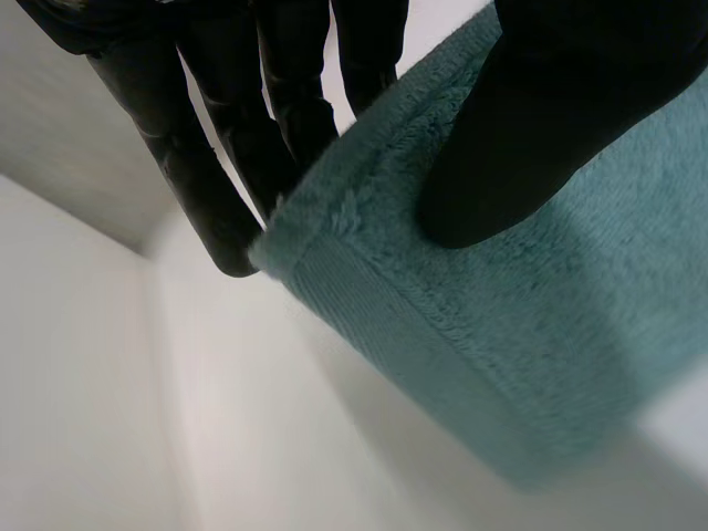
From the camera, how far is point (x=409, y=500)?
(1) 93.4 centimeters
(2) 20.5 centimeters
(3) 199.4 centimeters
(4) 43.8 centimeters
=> (2) 20.5 centimeters
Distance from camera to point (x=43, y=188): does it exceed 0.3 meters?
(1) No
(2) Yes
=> (2) Yes
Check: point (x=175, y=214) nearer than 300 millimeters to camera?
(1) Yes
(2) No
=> (2) No
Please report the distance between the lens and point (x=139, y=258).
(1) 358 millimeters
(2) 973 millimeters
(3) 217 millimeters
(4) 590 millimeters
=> (4) 590 millimeters
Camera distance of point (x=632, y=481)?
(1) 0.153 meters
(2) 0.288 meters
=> (1) 0.153 meters
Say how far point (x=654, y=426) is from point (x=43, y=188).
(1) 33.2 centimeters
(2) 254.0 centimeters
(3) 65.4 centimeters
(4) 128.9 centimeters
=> (3) 65.4 centimeters
